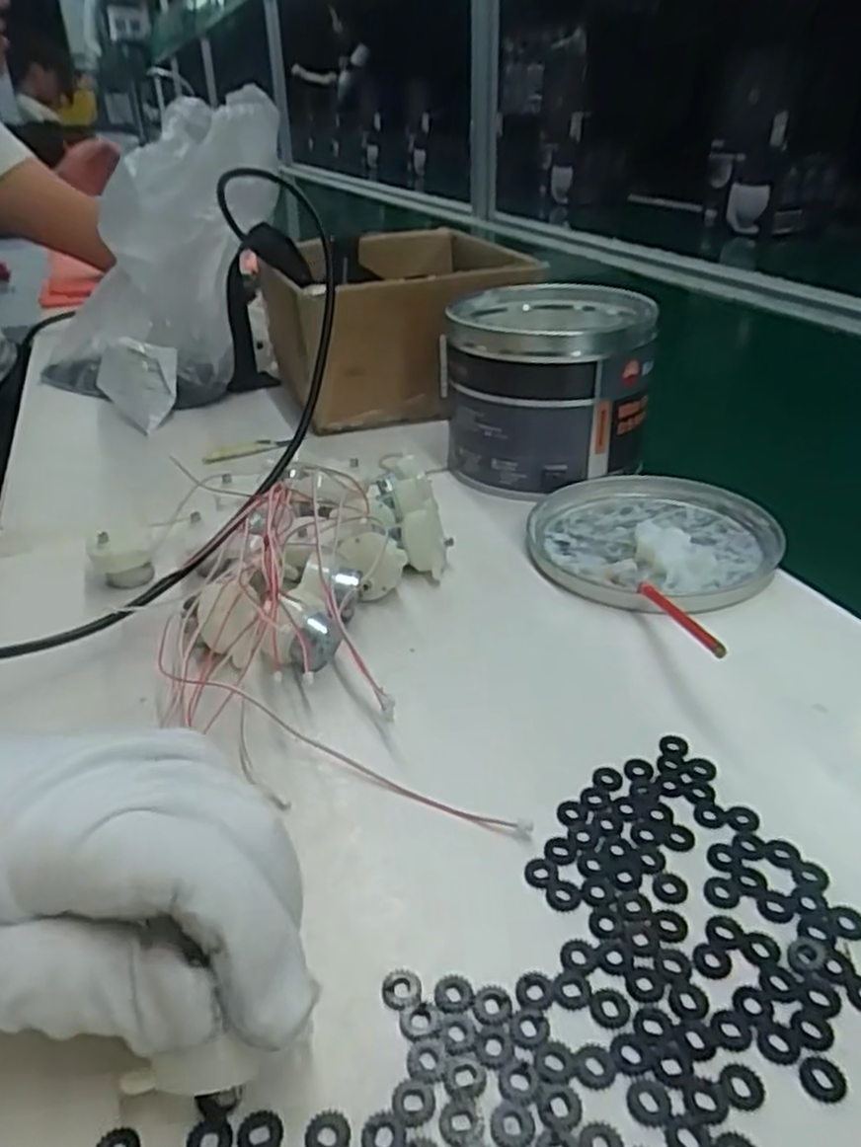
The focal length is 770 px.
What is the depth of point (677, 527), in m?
0.416
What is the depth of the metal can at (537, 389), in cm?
50.2
